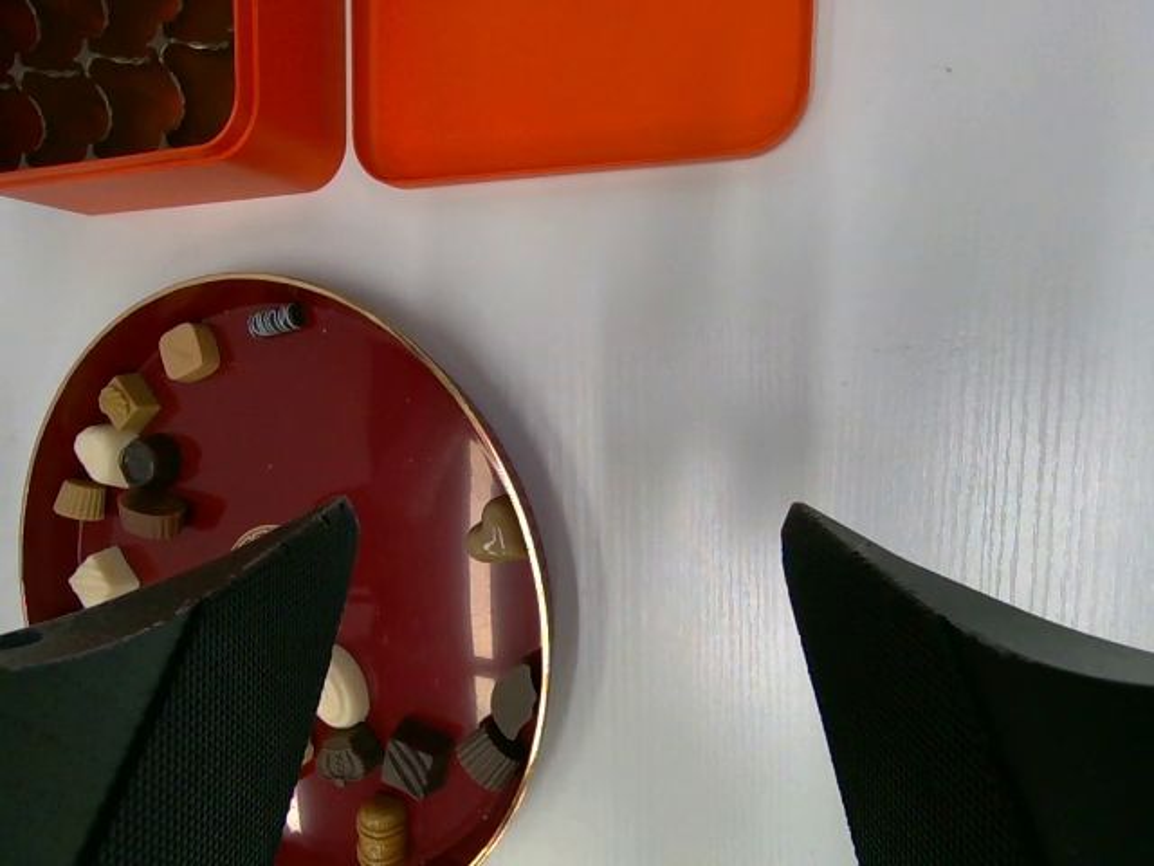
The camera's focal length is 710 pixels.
Exceeds 1 cm in width: the chocolate at column 350, row 756? Yes or no?
=> Yes.
From the chocolate at column 350, row 756, how far is the plate at column 318, row 414? Answer in cm. Reply in plain English.
=> ~15.4 cm
